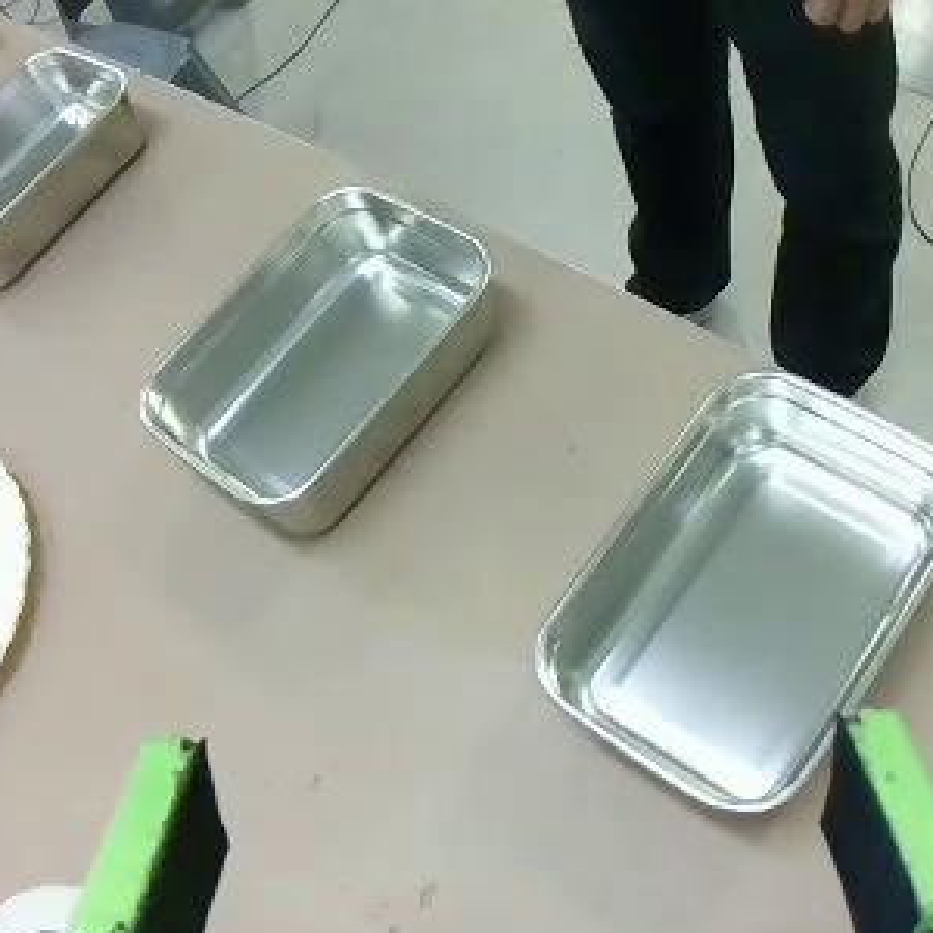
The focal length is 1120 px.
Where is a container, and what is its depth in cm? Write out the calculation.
Pixel: (735, 611)
Endpoints: (639, 759), (862, 411)
Size in the image = sqrt((862 - 639)^2 + (759 - 411)^2) = 413 px
Physical size: about 18.5 cm
Depth = focal length * physical size / size in the image = 1120 * 18.5 / 413 = 50.2 cm
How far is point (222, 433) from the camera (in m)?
0.63
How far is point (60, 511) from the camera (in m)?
0.63
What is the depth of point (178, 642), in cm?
56.7
